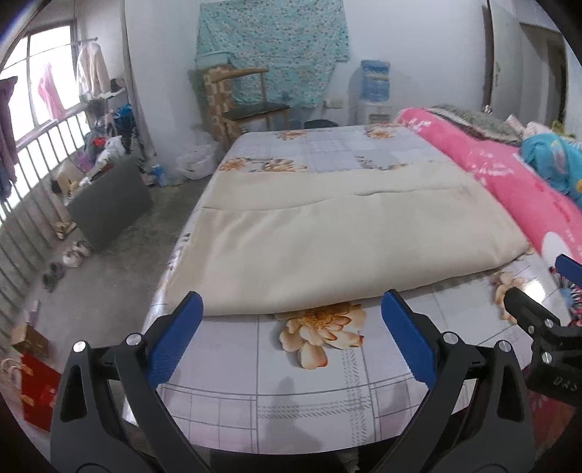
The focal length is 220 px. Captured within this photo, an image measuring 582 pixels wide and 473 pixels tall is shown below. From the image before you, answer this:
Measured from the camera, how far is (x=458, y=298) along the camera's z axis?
8.13 inches

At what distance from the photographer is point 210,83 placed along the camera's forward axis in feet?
4.777

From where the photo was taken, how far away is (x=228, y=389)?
0.166 m

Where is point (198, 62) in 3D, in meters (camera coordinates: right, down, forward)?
(-0.792, -1.420, 1.346)

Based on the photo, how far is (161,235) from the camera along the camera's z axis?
43.65 inches

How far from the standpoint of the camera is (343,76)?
162.1 centimetres

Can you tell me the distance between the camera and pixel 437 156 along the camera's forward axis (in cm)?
46.6

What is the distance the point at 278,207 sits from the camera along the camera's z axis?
305 mm

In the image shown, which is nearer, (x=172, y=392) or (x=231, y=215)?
(x=172, y=392)

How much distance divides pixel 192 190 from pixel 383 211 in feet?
4.773

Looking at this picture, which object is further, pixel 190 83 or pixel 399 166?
pixel 190 83

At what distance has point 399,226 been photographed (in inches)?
9.46

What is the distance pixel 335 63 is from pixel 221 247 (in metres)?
2.022

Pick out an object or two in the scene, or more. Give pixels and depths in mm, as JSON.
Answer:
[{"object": "bed", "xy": [327, 375], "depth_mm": 172}, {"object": "cream garment", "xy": [327, 233], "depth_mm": 257}]

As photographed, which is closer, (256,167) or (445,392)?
(445,392)

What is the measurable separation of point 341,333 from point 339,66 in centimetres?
210.5

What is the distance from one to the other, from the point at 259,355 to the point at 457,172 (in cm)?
45.3

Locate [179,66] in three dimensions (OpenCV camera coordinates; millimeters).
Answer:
(-948, -1377, 1306)
